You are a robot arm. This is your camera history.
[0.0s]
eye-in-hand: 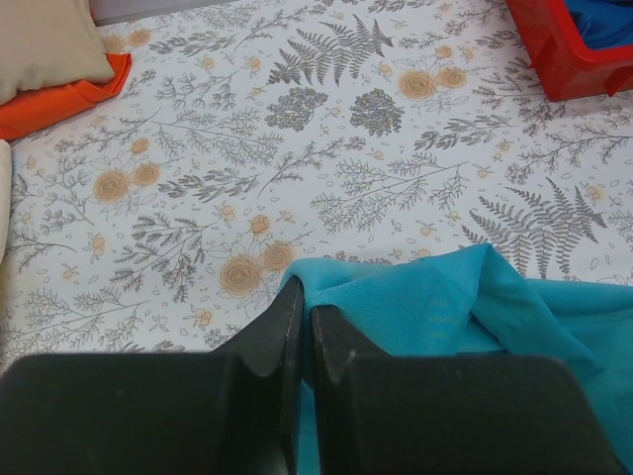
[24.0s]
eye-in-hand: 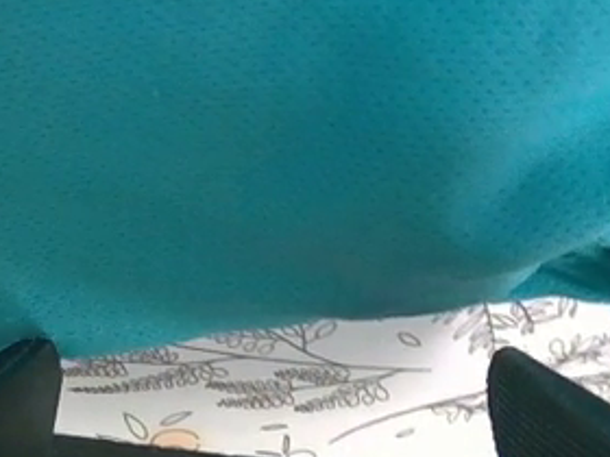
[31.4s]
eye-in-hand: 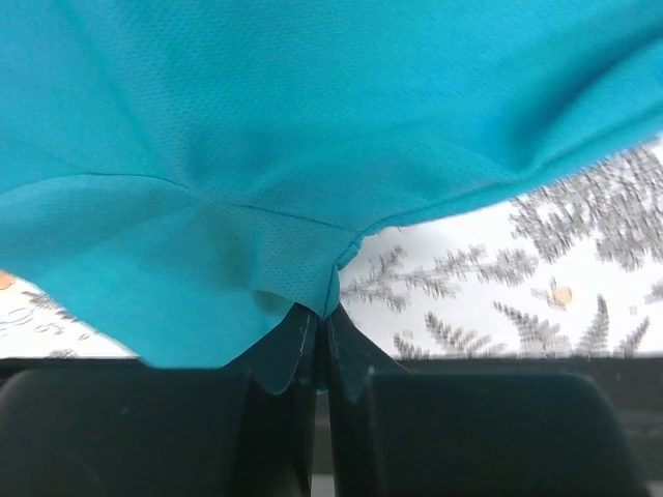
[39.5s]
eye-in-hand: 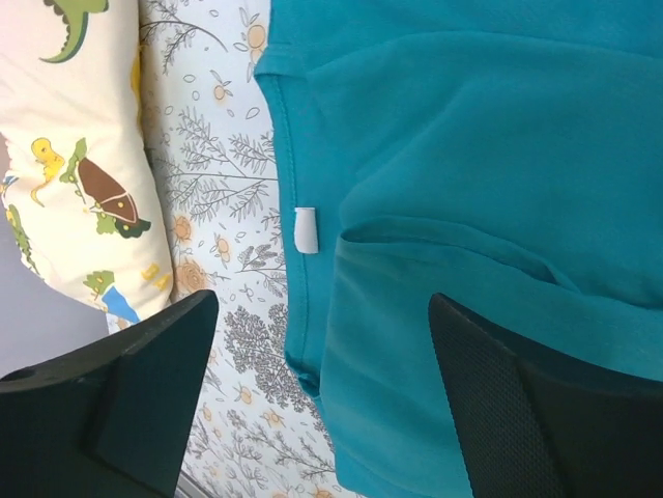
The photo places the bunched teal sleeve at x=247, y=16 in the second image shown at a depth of ten centimetres.
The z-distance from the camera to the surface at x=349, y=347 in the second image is sixteen centimetres.
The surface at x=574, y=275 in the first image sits thirty-five centimetres from the camera.
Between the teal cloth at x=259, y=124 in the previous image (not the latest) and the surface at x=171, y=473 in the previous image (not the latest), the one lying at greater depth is the teal cloth at x=259, y=124 in the previous image (not the latest).
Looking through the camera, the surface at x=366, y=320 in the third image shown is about nineteen centimetres away.
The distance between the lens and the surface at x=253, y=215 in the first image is forty centimetres.
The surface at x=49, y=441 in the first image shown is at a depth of three centimetres.
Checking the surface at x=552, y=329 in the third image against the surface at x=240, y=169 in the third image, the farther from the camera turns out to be the surface at x=552, y=329 in the third image.
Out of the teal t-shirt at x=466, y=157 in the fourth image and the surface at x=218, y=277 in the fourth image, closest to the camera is the teal t-shirt at x=466, y=157 in the fourth image.
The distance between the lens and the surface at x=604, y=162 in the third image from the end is eleven centimetres.
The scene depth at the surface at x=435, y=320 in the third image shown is eighteen centimetres.
